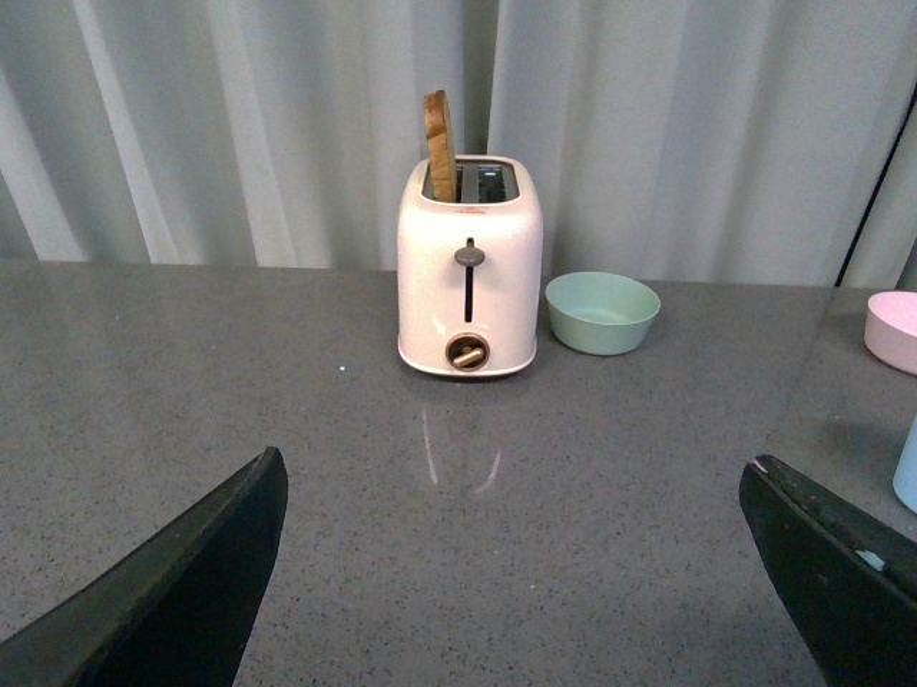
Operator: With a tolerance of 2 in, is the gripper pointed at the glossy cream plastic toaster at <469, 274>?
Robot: No
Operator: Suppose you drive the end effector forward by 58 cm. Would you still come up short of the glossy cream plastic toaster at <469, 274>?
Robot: No
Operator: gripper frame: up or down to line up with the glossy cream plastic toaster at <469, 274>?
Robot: Down
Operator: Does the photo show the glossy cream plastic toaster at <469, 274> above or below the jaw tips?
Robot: Above
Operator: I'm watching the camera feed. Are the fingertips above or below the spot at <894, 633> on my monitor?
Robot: Above
